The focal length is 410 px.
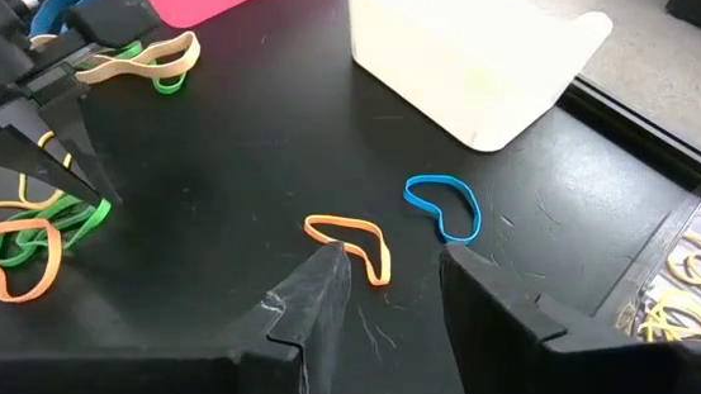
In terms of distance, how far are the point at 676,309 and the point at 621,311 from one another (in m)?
0.036

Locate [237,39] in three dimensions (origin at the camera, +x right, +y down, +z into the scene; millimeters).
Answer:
(-112, -157, 412)

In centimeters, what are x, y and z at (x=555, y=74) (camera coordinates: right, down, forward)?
(14.6, -8.7, 28.6)

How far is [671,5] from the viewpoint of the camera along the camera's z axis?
78.58 inches

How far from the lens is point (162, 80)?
37.5 cm

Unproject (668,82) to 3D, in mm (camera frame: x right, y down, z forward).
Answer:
(1365, -489, 1711)

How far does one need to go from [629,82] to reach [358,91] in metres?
1.810

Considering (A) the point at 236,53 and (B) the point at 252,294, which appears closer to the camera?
(B) the point at 252,294

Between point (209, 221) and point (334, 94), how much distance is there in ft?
0.526

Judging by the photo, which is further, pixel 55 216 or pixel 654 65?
pixel 654 65

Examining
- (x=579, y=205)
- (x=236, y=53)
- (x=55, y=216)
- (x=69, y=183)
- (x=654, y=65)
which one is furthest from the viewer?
(x=654, y=65)

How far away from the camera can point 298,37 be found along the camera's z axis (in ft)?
1.377

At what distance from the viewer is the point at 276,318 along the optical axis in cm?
6.6

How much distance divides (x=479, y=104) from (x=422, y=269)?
0.129 metres

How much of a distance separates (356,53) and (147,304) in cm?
27.3

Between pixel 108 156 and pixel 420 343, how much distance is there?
10.67 inches

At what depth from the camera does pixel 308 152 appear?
335mm

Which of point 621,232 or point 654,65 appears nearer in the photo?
point 621,232

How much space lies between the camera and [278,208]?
0.304m

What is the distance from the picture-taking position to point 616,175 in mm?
337

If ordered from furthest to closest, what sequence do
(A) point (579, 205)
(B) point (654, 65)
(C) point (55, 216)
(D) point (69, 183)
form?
(B) point (654, 65)
(A) point (579, 205)
(C) point (55, 216)
(D) point (69, 183)

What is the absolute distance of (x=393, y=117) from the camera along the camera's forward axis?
362mm

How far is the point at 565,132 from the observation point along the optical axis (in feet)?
1.189
